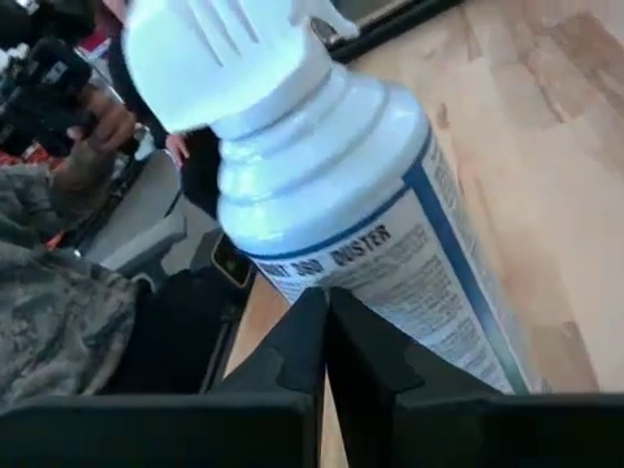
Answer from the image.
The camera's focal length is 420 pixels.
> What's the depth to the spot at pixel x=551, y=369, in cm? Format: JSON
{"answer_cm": 19.9}
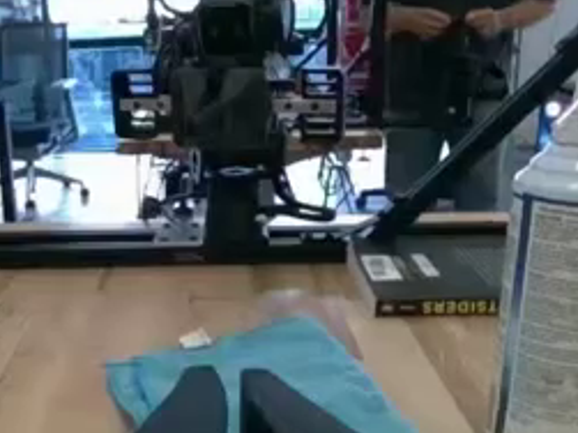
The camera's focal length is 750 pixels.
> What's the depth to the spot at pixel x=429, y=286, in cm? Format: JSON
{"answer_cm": 66.8}
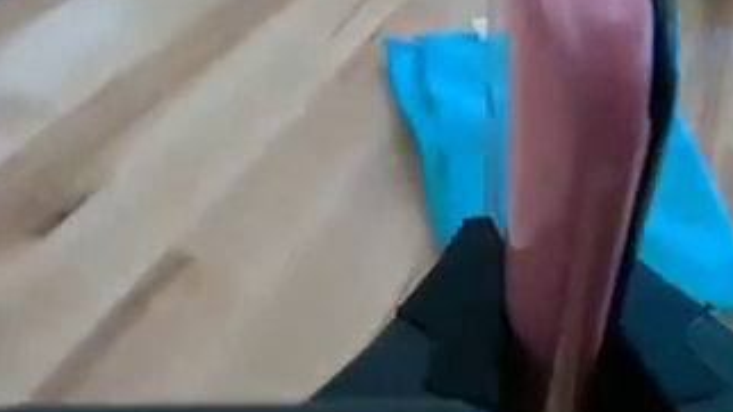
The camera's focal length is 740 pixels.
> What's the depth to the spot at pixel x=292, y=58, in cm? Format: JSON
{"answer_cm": 42.2}
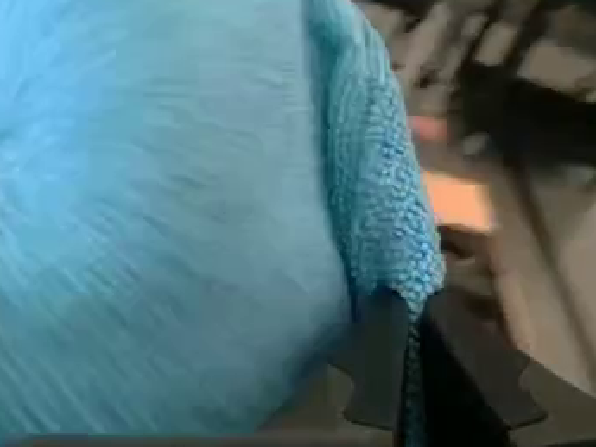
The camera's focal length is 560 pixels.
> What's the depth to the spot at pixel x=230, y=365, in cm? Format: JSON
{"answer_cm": 10.6}
